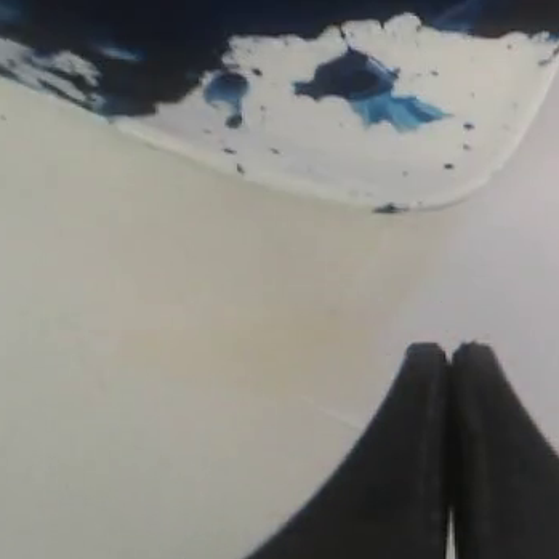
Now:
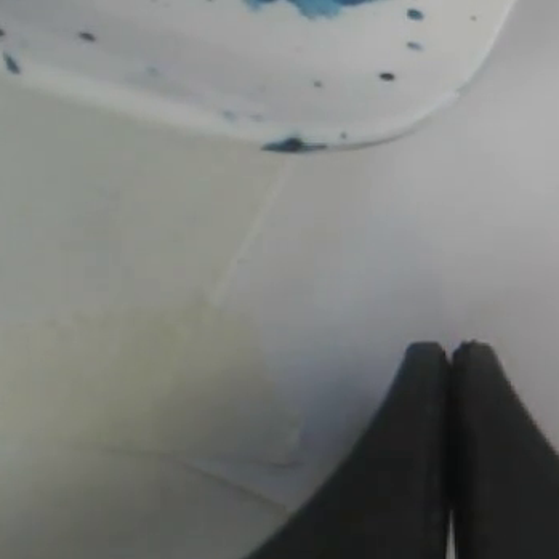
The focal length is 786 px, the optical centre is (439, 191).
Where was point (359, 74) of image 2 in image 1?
[431, 165]
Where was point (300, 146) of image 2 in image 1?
[394, 209]
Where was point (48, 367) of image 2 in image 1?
[247, 350]
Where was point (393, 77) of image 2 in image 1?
[452, 167]
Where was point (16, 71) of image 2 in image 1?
[242, 173]
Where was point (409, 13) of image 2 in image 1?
[464, 126]
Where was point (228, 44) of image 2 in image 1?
[352, 151]
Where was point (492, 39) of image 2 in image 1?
[518, 140]
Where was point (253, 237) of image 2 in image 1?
[368, 274]
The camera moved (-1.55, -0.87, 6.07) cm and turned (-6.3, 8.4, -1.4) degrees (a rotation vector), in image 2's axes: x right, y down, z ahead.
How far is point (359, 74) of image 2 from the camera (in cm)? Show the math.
Same point in image 1: (431, 165)
Lens distortion: small
With the camera's turn undone = (431, 165) rotated by (6.3, -8.4, 1.4) degrees = (316, 75)
Parallax in x = 316 - 359 = -43 px
Pixels from centre = 316 - 439 = -123 px
Depth = (focal length · move right - pixels from centre · move ahead) / parallax = (786 · (-1.55) - (-123) · 6.07) / (-43) = (-1218.3 - (-746.61)) / (-43) = -471.69 / (-43) = 11.0 cm
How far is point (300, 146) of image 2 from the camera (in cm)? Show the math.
Same point in image 1: (394, 209)
Lens distortion: small
With the camera's turn undone = (394, 209) rotated by (6.3, -8.4, 1.4) degrees = (277, 119)
Parallax in y = 119 - 146 = -27 px
Pixels from centre = 119 - 191 = -72 px
Depth = (focal length · move down - pixels from centre · move ahead) / parallax = (786 · (-0.87) - (-72) · 6.07) / (-27) = (-683.82 - (-437.04)) / (-27) = -246.78 / (-27) = 9.1 cm
